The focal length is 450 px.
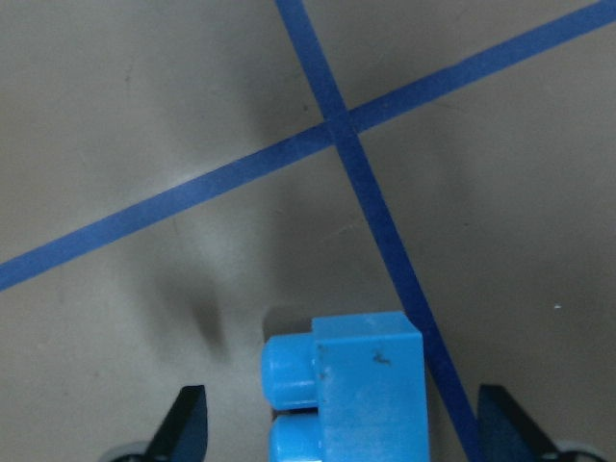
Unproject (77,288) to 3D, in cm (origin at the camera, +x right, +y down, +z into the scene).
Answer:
(-9.5, 2.2, 18.1)

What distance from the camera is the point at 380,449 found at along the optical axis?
15.7 centimetres

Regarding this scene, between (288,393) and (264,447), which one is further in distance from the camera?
(264,447)

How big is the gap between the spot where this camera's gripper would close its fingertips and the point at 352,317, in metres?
0.032

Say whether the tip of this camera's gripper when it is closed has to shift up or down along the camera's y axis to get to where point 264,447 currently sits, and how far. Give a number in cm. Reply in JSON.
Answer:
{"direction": "down", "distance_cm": 3.4}

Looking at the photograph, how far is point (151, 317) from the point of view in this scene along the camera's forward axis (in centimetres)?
18.3

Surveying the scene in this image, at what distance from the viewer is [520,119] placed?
182mm

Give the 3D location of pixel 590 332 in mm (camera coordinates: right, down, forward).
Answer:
(119, 43, 190)

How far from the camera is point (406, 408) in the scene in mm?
156

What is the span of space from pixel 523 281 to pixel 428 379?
0.057 meters

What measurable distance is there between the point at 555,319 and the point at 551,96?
0.093 metres

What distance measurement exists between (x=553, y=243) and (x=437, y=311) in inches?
2.22

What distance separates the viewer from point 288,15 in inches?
6.95

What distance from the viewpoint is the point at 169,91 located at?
177mm

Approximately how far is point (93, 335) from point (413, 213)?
0.140 meters

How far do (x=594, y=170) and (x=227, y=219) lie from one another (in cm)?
15.3

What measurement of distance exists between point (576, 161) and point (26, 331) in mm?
236

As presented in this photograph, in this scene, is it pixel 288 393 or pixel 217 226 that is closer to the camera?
pixel 288 393

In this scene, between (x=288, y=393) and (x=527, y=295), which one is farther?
(x=527, y=295)

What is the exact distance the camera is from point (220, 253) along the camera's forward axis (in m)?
0.182

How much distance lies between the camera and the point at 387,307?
18.6 centimetres

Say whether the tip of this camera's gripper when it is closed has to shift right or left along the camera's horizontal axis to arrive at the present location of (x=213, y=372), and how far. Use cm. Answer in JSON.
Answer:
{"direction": "left", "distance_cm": 5.3}

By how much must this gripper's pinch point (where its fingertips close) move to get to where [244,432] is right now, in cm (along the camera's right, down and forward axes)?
(-4.0, 2.7, 2.8)

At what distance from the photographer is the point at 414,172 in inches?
7.17

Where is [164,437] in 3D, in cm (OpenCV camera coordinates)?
(-3.7, 5.2, 11.3)
